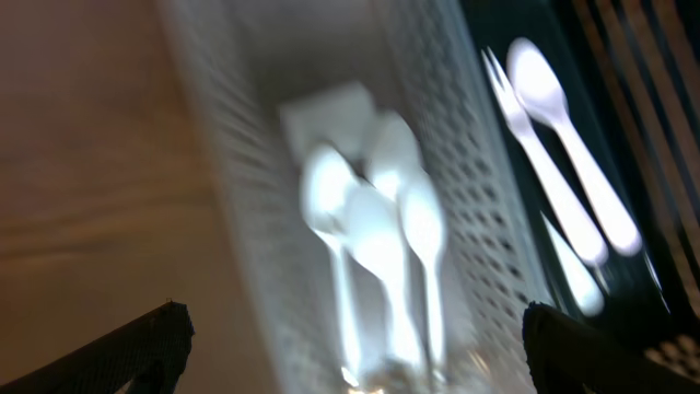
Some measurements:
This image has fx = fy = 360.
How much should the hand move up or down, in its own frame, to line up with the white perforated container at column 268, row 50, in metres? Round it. You'd move 0.06 m up.
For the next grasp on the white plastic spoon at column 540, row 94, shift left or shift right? It's right for the white plastic spoon at column 540, row 94.
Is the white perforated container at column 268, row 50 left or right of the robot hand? Left, no doubt.
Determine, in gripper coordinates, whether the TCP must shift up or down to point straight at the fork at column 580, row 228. Move the gripper down.
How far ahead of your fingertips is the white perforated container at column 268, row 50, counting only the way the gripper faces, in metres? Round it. Close to 0.20 m.
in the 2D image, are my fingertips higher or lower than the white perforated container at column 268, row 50 The fingertips are lower in the 2D image.
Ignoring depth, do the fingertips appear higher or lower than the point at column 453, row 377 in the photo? The fingertips are higher in the photo.
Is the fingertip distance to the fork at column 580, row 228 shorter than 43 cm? yes
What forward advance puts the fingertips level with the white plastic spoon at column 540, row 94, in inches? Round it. 7 in.
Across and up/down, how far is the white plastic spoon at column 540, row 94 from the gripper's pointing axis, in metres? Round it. Go 0.13 m right and 0.03 m up.
